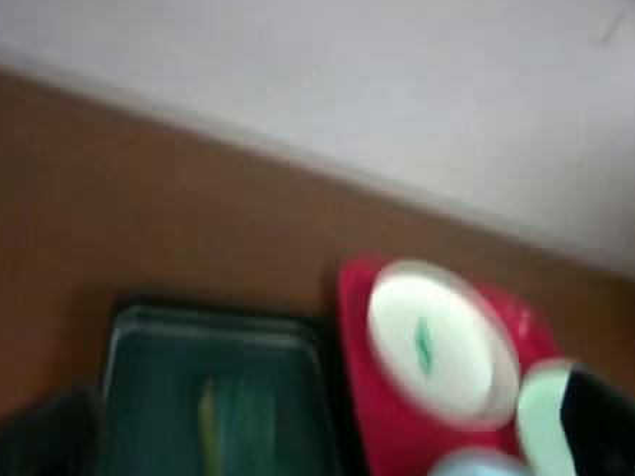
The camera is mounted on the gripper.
### What's the depth to the white plate located at (x=440, y=341)? (in centimeters)
51.3 cm

### Horizontal alignment with the white plate located at (x=440, y=341) requires moving which way, left or right?
right

